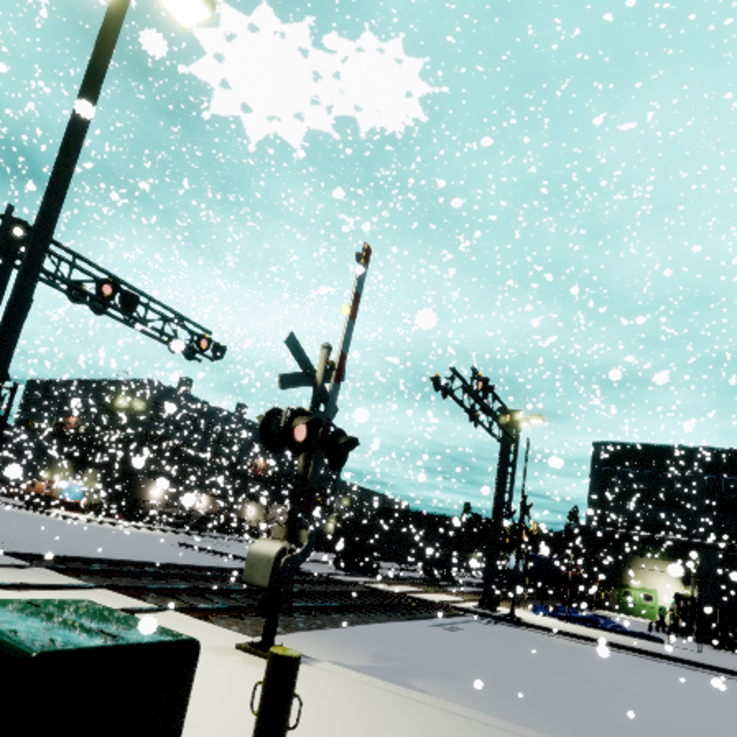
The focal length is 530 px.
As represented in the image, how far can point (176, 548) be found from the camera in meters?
28.3

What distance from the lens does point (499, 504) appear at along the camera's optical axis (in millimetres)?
23827

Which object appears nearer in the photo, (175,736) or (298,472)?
(175,736)

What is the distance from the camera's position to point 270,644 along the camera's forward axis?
301 inches

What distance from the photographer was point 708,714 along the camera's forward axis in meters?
10.4

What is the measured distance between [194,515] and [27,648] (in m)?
56.6

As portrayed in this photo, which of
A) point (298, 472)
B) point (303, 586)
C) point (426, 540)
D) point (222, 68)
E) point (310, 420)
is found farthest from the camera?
point (426, 540)

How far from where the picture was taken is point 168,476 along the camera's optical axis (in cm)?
5620

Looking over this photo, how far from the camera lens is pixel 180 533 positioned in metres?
44.4

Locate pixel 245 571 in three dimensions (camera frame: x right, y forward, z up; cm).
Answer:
(-189, 767, -315)

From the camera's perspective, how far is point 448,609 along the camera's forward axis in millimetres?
20999

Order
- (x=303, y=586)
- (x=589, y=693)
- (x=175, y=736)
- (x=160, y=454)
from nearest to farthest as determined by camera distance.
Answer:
(x=175, y=736) < (x=589, y=693) < (x=303, y=586) < (x=160, y=454)

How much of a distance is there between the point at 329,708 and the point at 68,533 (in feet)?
81.2

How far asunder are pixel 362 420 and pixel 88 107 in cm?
344

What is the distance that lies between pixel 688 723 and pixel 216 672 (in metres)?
9.02

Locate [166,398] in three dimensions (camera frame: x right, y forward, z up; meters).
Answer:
(-22.68, 58.21, -3.87)

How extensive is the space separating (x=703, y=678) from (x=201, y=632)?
15875mm

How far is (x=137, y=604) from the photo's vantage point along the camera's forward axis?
9.47 metres

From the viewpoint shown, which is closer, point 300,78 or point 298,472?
point 300,78

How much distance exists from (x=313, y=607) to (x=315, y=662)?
6.25m

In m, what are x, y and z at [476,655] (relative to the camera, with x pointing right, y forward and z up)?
(2.63, 12.29, -7.16)

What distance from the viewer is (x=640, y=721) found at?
29.0 feet

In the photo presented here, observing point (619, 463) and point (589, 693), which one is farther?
point (619, 463)
